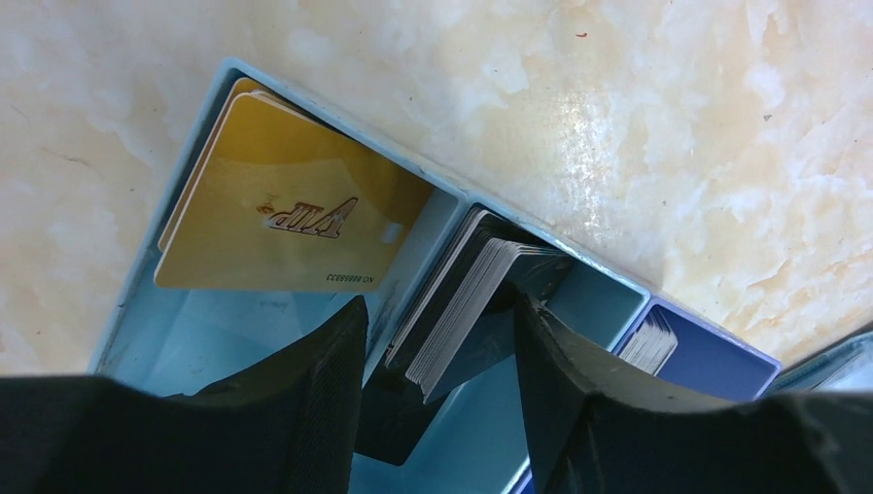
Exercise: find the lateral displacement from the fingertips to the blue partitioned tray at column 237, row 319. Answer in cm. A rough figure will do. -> left 10 centimeters
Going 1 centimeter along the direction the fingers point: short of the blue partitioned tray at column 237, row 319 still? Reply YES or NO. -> YES
